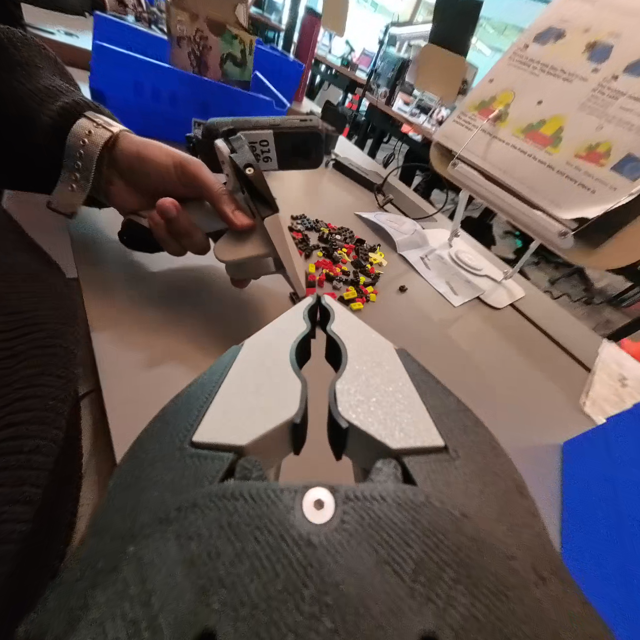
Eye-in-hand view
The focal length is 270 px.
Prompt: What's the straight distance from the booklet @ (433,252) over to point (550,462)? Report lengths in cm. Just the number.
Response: 36.2

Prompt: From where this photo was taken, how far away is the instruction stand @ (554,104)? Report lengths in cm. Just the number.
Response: 37.4

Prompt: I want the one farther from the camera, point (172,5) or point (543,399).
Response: point (172,5)

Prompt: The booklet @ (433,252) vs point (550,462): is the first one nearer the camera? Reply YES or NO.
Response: NO

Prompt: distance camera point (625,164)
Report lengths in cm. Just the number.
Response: 33.1

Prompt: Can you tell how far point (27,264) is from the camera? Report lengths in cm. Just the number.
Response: 19.6

